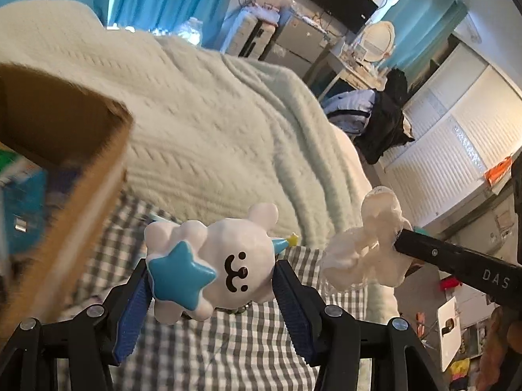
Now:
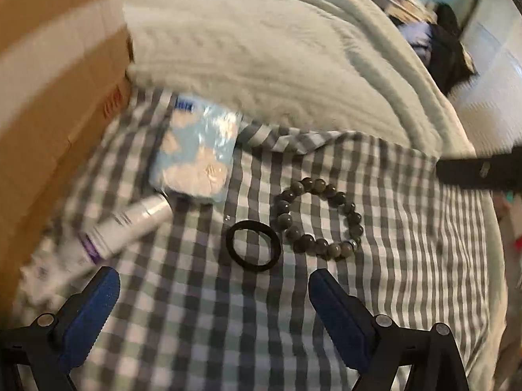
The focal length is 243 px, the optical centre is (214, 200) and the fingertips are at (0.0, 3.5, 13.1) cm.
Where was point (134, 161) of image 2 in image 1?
[124, 254]
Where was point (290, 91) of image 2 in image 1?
[221, 209]
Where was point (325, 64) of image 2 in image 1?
[252, 177]
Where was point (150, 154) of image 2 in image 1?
[134, 250]
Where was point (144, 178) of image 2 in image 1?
[130, 265]
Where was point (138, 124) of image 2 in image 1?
[123, 225]
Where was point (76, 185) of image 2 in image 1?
[88, 265]
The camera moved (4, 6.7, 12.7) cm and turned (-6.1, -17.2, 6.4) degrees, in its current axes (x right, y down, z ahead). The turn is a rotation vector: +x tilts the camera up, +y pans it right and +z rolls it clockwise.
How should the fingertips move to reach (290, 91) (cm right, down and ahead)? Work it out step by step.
Same point in image 1: (221, 209)
Lens distortion: too large to triangulate
Estimated depth: about 19.5 cm
Right of the camera: about 6.8 cm
Down from the camera: about -9.8 cm
From the fingertips = (right, down, depth) - fingertips = (6.8, -9.8, 19.5) - (0.0, 3.5, 13.1) = (6.8, -13.3, 6.4) cm
Would the fingertips close on that exact spot? no
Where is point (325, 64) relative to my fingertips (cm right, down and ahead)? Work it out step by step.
Same point in image 1: (252, 177)
Lens distortion: too large to triangulate
Estimated depth: about 23.5 cm
Right of the camera: about 13.3 cm
Down from the camera: about -16.3 cm
From the fingertips = (right, down, depth) - fingertips = (13.3, -16.3, 23.5) - (0.0, 3.5, 13.1) = (13.3, -19.8, 10.4) cm
Would the fingertips close on that exact spot? no
